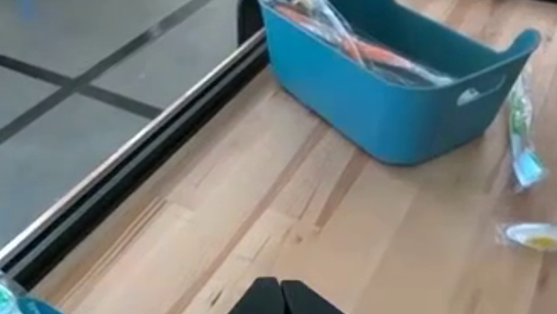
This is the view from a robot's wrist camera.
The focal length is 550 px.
Prompt: If you measured from the camera, would point <488, 103> or point <100, 272> be closer?
Response: Point <100, 272>.

Prompt: How far is point <488, 103> located from point <161, 61>, in meters?
Response: 2.040 m.

Prompt: So how far away from us is point <292, 218> in this picture, in meters?
Response: 0.388 m.

Prompt: what depth is point <167, 61> at
(Unit: meters)
Response: 2.325 m.

Prompt: Does the gap between the lens and point <529, 233> exceed 0.3 m?
Response: Yes.

